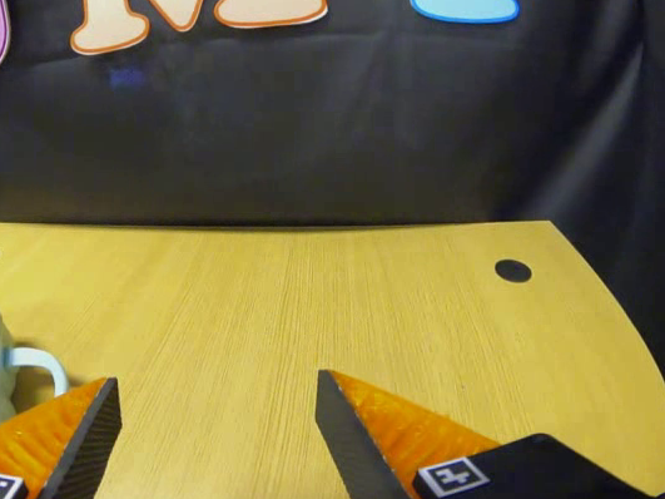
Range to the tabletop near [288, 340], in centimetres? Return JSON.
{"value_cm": 41.2}
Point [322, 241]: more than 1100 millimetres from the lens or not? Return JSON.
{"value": false}
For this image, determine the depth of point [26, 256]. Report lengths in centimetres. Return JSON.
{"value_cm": 49.6}
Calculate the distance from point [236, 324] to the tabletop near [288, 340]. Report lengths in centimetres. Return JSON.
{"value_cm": 6.4}
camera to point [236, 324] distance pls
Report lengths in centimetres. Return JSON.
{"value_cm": 42.7}
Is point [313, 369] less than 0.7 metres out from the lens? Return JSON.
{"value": true}
